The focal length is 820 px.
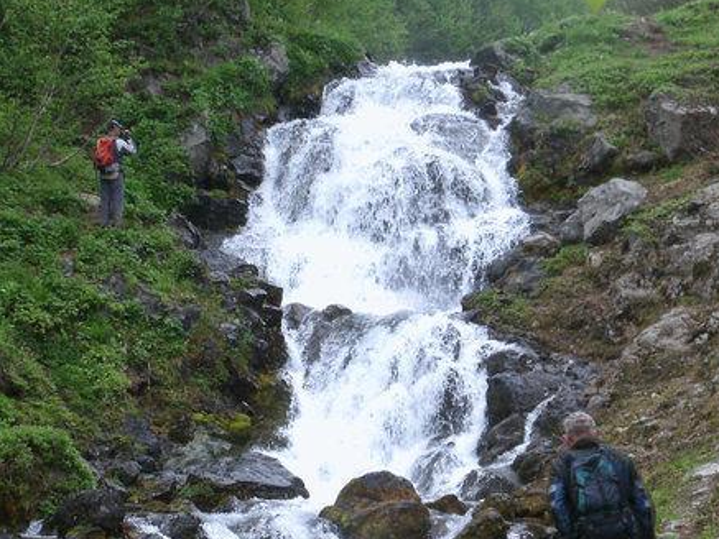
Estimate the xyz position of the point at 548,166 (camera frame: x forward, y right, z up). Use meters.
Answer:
(21.73, 4.89, 2.66)

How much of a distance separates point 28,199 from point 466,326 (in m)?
9.09

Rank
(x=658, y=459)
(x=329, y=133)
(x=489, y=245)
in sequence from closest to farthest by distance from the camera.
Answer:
(x=658, y=459) → (x=489, y=245) → (x=329, y=133)

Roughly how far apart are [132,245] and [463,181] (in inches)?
361

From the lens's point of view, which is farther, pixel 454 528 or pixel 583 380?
pixel 583 380

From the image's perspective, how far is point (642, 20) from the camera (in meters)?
29.5

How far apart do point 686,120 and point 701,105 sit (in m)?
0.64

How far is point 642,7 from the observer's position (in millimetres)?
36889

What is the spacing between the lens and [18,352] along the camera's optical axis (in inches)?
487

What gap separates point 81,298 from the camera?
14201 mm

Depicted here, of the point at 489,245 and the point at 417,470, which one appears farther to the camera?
the point at 489,245

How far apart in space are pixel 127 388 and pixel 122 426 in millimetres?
846

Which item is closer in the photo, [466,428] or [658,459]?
[658,459]

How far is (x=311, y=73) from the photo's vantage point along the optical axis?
2678 cm

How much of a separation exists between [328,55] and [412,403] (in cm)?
1622

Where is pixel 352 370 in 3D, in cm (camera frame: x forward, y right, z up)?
(1618, -14, -200)

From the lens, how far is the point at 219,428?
1416 centimetres

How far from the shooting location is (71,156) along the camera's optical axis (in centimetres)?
1822

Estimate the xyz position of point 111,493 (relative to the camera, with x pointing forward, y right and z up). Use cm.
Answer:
(1026, -318, -287)

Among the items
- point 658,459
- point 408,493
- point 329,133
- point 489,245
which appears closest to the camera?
point 658,459

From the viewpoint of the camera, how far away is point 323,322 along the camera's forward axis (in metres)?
17.4

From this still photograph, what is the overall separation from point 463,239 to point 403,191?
2.59m

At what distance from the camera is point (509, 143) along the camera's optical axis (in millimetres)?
23522
